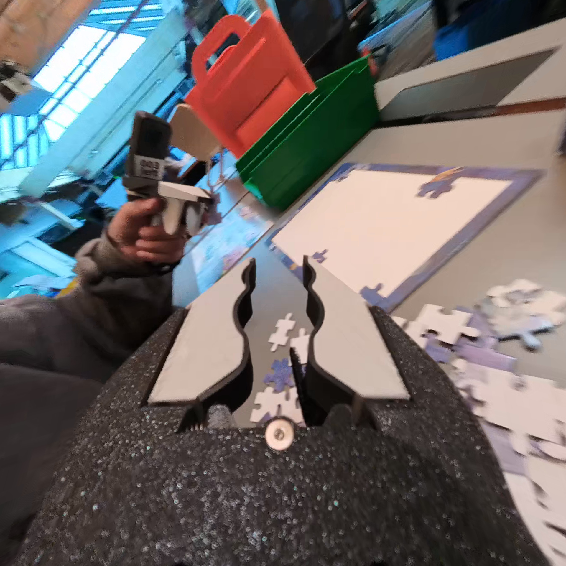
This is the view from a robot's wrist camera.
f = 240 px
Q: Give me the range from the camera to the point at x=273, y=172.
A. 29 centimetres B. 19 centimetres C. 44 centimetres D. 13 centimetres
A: C.
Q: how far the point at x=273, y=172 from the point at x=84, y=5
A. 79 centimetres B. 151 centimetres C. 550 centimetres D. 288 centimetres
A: C.
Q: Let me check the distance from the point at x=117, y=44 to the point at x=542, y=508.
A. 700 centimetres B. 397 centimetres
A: A.
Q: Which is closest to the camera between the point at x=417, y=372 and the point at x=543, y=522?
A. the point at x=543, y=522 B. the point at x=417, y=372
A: B.
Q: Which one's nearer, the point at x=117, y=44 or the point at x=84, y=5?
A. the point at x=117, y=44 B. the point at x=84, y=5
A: B.
